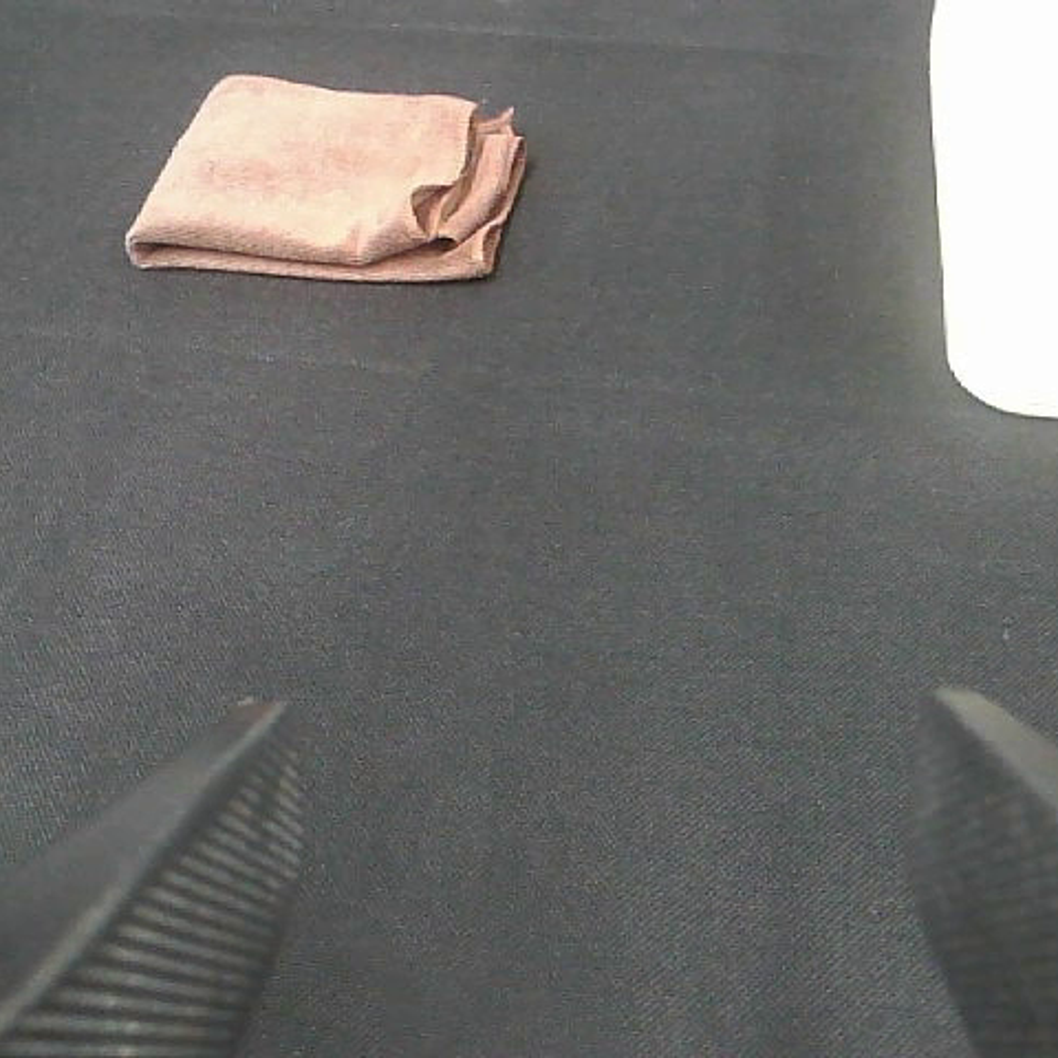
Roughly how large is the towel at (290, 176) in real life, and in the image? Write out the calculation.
Actual size: about 17.6 cm
Edge pixels: (164, 169), (516, 191)
Size in pixels = sqrt((516 - 164)^2 + (191 - 169)^2) = 353 px
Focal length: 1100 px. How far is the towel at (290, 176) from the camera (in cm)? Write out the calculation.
Depth = focal length * actual size / size in pixels = 1100 * 17.6 / 353 = 54.8 cm
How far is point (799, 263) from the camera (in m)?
0.54
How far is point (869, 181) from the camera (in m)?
0.58
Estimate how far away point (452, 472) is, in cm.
46.2
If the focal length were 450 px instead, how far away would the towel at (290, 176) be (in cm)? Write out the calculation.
Depth = focal length * actual size / size in pixels = 450 * 17.6 / 353 = 22.4 cm
